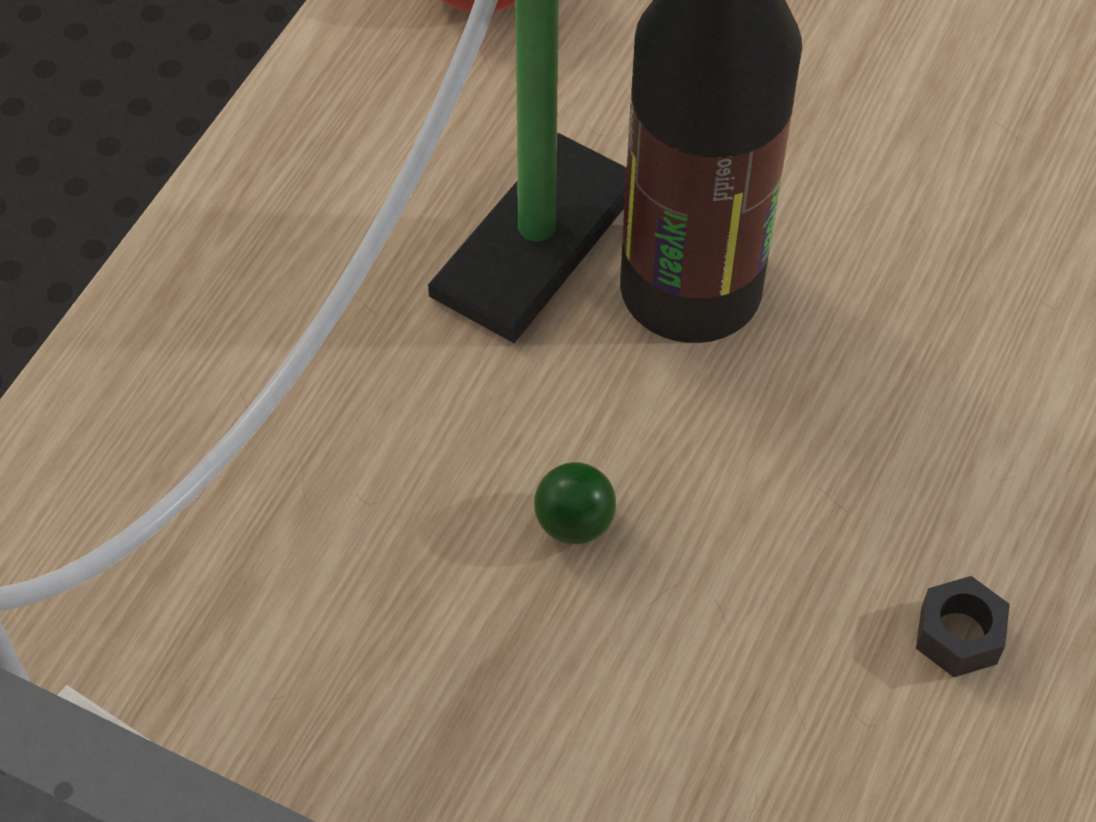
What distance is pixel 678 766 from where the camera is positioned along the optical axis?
918 mm

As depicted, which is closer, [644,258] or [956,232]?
[644,258]

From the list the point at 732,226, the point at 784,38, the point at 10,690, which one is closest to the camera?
the point at 10,690

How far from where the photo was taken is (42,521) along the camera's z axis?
3.234 feet

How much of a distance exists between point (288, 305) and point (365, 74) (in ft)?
0.542

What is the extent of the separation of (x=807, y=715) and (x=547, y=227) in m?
0.293

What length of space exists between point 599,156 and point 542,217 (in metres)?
0.068

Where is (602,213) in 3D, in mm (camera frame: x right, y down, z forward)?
(29, -106, 1072)

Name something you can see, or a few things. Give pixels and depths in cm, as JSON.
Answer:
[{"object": "nut", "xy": [972, 605], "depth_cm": 95.2}]

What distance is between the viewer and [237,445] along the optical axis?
868mm

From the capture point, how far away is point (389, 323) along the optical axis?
105.1 cm

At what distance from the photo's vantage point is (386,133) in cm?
112.0

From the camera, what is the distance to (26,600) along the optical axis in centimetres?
77.0

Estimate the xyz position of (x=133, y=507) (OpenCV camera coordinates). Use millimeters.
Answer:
(-204, 48, 990)

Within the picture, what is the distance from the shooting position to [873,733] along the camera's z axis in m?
0.928

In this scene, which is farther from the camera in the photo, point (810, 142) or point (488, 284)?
point (810, 142)

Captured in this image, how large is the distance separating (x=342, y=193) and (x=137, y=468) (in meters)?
0.199

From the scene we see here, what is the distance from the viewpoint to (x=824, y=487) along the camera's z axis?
999 millimetres
